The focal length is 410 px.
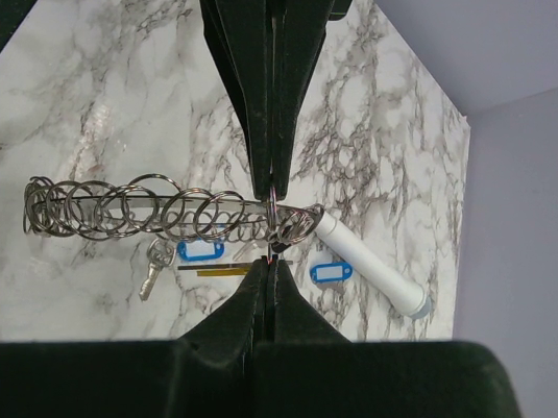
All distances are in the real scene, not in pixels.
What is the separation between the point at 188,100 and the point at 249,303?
32.9 cm

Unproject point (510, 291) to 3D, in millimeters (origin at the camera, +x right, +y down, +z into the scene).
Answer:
(381, 136, 660)

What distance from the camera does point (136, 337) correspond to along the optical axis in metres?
0.330

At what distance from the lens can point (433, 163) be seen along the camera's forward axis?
71.5 cm

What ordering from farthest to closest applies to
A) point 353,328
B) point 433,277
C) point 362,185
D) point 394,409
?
point 433,277, point 362,185, point 353,328, point 394,409

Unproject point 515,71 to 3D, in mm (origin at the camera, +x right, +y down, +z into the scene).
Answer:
(438, -255, 745)

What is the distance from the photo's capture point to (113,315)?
12.62 inches

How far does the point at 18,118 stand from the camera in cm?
29.6

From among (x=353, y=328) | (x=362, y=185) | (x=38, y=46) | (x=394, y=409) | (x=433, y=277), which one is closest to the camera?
(x=394, y=409)

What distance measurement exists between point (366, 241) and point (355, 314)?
0.099m

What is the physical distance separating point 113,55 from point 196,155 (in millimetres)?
110

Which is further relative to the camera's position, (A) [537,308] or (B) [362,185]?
(A) [537,308]

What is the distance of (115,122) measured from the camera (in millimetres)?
343

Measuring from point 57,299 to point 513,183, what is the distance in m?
0.745

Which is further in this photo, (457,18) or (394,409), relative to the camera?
(457,18)

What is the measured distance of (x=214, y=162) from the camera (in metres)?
0.404

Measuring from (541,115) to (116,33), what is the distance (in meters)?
0.750

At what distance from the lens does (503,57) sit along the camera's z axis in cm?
72.6

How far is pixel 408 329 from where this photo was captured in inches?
23.42

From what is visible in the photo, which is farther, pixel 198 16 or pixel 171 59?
pixel 198 16

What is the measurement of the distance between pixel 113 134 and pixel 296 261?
23.2 cm

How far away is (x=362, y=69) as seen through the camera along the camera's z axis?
0.600 m

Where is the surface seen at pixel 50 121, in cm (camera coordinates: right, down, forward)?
(-17.2, -6.6, 31.0)
